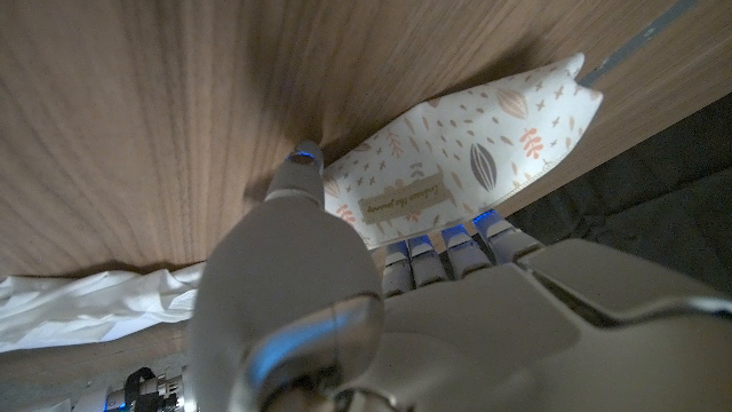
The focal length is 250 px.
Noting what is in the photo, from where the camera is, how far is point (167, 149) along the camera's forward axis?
0.120 meters

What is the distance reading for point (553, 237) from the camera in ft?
1.578

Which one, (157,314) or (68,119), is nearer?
(68,119)

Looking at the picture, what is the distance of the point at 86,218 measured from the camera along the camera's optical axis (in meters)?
0.144

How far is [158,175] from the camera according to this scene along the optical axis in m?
0.133

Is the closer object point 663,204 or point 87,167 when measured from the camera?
point 87,167

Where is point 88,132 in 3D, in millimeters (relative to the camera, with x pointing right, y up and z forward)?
(-113, 32, 102)

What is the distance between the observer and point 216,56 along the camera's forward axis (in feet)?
0.305

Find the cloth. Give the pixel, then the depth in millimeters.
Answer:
(93, 303), 181 millimeters

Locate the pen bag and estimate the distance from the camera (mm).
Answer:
(459, 166), 133 mm

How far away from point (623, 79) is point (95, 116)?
31.8 centimetres

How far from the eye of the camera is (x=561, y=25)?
5.09 inches

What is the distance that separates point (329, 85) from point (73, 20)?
3.19 inches

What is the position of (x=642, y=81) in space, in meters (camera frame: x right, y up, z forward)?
(0.219, 0.100, 0.202)

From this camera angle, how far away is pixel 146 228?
169 mm

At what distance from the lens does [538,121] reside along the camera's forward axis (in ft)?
0.374

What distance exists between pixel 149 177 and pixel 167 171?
0.034ft

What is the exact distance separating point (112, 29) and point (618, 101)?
0.329m

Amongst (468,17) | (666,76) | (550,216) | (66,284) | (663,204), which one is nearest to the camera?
(468,17)
